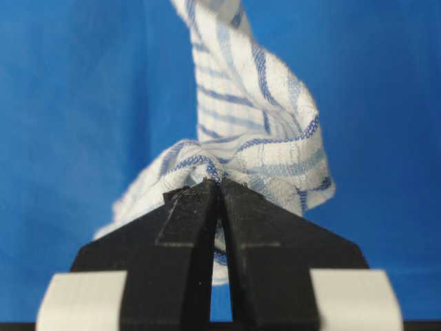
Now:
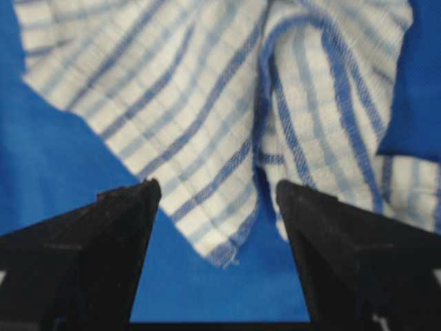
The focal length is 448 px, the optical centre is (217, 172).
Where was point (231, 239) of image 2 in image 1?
out of view
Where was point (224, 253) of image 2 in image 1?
out of view
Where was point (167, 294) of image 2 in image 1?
out of view
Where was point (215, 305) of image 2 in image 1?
out of view
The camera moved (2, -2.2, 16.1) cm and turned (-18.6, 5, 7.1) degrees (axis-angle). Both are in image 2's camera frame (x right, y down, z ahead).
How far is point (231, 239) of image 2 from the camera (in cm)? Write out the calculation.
In image 1: out of view, so can't triangulate
Depth ≈ 22.0 cm
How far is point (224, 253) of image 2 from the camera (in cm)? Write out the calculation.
In image 1: out of view, so can't triangulate
Depth ≈ 22.1 cm
